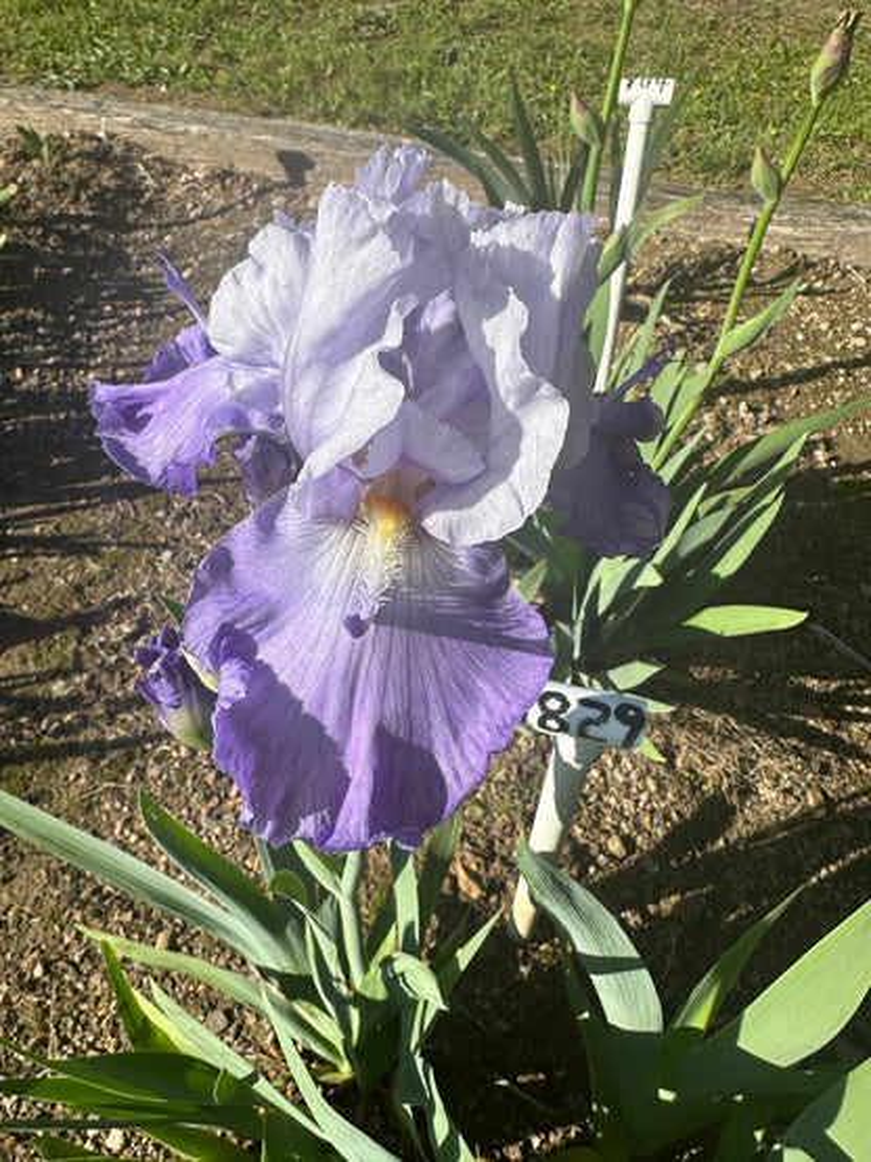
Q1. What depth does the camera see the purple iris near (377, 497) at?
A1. ~0.366 m

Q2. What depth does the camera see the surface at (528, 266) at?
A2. ~0.327 m

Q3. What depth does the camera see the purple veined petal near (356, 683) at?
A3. ~0.347 m

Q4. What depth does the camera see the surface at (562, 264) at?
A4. ~0.328 m

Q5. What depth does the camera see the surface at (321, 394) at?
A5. ~0.336 m

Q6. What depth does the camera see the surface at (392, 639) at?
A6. ~0.350 m

